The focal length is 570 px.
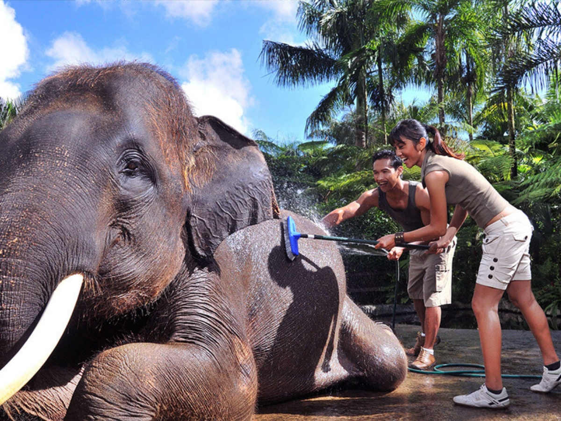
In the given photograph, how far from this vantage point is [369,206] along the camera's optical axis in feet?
16.0

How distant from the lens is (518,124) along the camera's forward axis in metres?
25.5

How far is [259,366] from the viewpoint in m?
3.04

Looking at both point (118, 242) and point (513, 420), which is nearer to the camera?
point (118, 242)

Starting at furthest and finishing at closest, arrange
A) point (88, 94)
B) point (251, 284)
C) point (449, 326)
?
point (449, 326), point (251, 284), point (88, 94)

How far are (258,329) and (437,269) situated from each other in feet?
8.51

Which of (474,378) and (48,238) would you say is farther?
(474,378)

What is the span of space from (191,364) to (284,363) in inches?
39.3

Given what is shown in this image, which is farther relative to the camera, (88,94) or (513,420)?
(513,420)

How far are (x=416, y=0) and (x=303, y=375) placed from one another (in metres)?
18.8

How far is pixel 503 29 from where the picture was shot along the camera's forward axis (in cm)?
1397

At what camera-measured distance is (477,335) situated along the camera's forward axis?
21.5 ft

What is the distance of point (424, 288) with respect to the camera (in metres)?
5.11

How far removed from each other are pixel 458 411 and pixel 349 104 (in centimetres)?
2759

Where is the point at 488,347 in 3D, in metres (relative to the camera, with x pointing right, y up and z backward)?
(1.24, -0.82, -3.39)

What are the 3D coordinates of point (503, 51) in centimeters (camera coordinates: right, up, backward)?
(578, 413, -1471)

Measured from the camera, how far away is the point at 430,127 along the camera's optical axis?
4141mm

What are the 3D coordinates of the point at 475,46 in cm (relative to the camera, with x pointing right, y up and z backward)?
(683, 575, -1989)

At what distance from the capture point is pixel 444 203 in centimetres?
360

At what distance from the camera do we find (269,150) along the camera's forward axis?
107 feet

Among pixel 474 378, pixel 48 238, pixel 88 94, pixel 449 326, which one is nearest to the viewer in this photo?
pixel 48 238

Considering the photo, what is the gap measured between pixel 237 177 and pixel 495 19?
16768 mm

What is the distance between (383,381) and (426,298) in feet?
5.13
